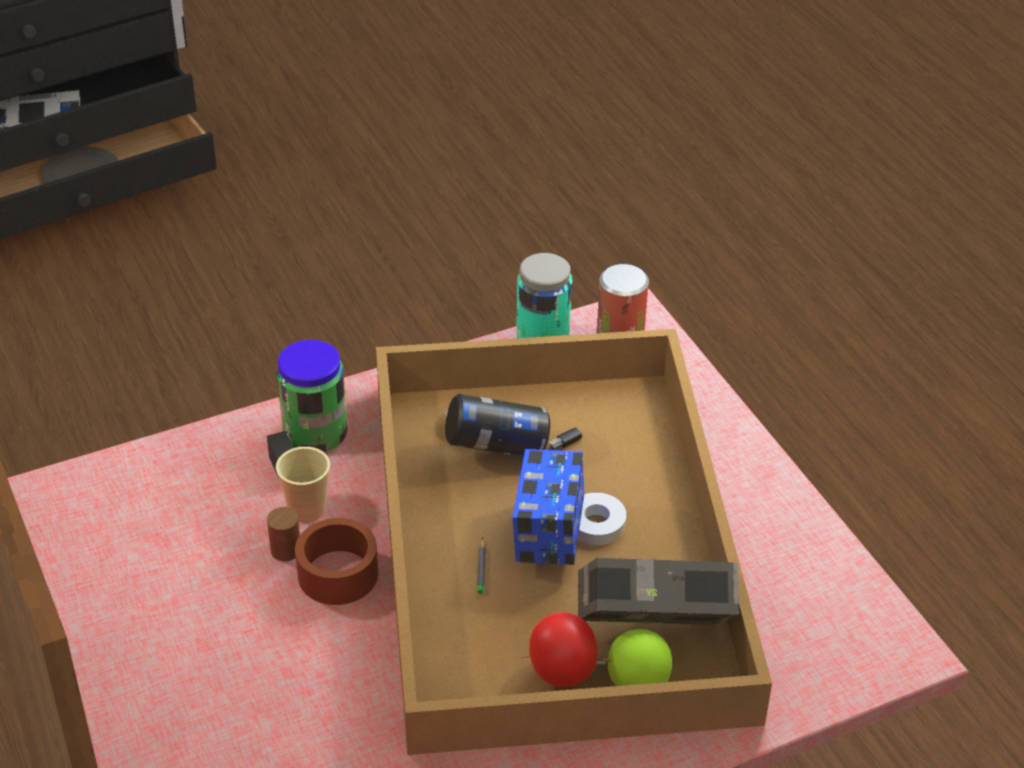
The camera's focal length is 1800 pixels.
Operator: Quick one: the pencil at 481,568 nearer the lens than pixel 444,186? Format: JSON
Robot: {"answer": true}
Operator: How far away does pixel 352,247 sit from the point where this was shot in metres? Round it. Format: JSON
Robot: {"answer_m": 4.0}
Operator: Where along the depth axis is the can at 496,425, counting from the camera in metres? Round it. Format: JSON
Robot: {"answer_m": 2.3}
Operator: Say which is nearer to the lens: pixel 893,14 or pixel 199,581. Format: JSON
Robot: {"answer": "pixel 199,581"}
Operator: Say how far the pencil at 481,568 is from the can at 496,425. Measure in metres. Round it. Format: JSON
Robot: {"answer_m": 0.2}
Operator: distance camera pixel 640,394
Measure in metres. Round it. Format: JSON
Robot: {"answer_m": 2.4}
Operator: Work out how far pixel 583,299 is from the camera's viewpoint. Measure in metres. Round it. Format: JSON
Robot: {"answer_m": 3.8}
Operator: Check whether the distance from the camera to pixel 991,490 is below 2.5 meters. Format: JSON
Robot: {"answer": false}
